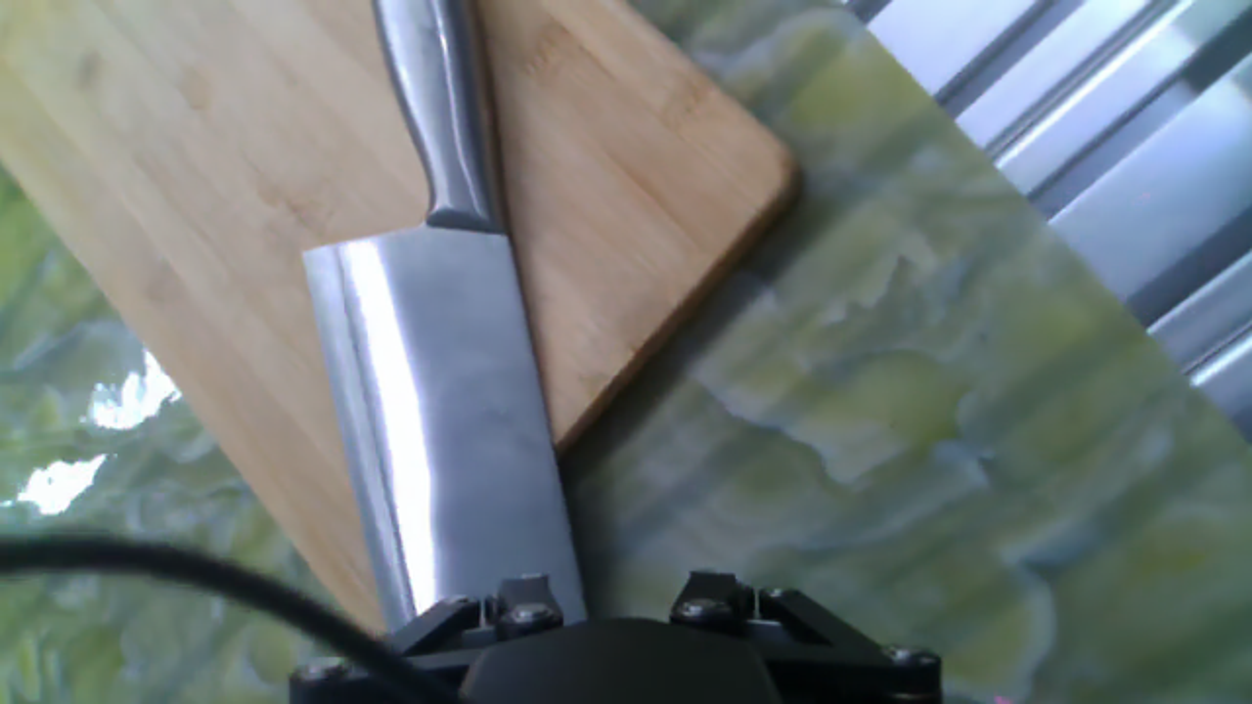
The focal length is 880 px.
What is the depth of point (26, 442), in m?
0.44
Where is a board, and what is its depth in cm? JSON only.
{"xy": [206, 149], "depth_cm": 35.6}
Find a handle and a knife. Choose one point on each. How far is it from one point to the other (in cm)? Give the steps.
Handle: at (427, 51), depth ≈ 29.0 cm
Knife: at (419, 309), depth ≈ 30.5 cm
Gap in the image plane ≈ 8.4 cm
Depth gap = 30.5 − 29.0 = 1.5 cm
Straight-line distance = √(gap in the image plane² + depth gap²) = √(8.4² + 1.5²) = 8.5 cm
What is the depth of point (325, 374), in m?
0.34
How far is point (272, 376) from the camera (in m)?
0.35
